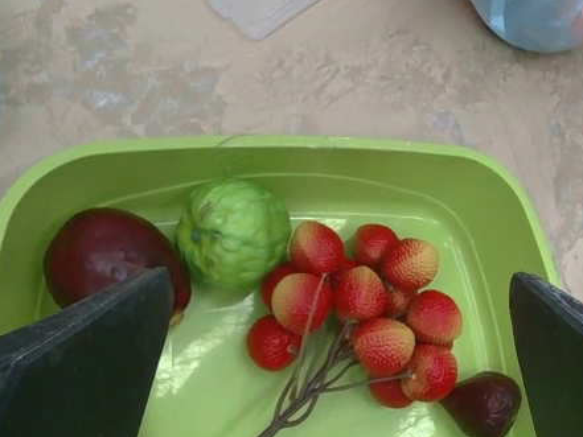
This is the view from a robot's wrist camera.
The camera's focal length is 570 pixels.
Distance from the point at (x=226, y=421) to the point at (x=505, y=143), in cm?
Roughly 34.2 cm.
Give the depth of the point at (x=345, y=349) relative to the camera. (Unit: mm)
About 377 mm from the camera.
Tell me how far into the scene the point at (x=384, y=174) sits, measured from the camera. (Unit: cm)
The point at (x=384, y=174) sits about 42.2 cm away.
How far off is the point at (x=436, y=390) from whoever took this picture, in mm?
Its depth is about 358 mm.
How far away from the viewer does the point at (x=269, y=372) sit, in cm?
Around 40.3 cm.
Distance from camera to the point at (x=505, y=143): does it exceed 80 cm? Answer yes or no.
no
